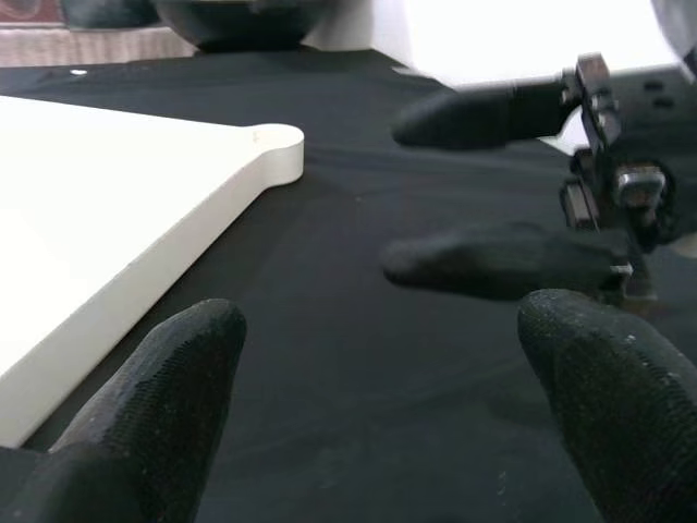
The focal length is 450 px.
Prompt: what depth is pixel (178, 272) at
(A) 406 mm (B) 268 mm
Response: B

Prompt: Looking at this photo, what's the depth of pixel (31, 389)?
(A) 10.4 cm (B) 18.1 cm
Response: B

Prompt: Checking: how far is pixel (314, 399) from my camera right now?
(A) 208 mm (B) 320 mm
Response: A

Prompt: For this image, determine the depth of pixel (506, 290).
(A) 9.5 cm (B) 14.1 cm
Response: B

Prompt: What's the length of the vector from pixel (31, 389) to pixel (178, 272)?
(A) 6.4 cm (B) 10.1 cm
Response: B

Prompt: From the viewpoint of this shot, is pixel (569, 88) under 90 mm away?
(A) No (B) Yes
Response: A

